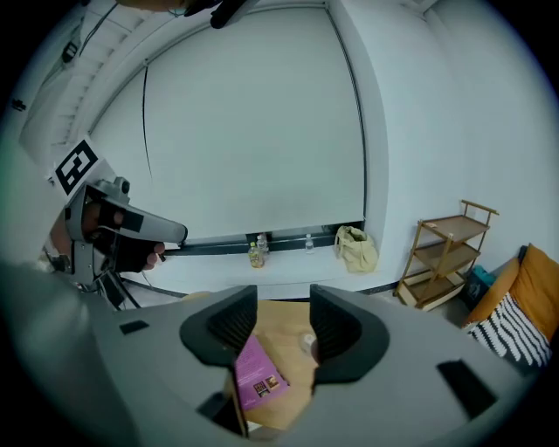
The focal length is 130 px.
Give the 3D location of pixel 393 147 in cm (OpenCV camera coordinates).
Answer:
(61.8, -40.7, 54.2)

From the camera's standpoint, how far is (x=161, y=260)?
1146 mm

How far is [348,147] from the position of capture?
2.480 ft

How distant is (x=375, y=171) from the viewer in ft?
2.350

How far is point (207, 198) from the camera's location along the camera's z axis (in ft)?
3.008

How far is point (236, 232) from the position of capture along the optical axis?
3.292 feet

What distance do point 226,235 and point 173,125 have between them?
1000 millimetres

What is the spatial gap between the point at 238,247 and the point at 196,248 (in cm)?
50.7

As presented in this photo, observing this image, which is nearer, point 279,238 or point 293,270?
point 293,270

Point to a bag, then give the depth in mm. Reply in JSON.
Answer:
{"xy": [355, 248], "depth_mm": 747}

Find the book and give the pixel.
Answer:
(258, 376)

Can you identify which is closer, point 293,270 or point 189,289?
point 293,270

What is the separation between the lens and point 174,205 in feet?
3.113

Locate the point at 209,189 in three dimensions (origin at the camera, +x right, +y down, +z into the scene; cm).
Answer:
(-53.2, -23.5, 89.4)

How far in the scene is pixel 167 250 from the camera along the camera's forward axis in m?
1.253

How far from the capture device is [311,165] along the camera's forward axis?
81.2 centimetres

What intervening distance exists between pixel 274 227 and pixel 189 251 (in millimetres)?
1012

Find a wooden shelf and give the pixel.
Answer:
[445,253]

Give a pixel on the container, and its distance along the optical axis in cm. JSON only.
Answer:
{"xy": [306, 342], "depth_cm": 34.8}

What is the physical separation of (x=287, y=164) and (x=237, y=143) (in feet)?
1.204

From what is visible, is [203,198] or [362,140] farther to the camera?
[203,198]
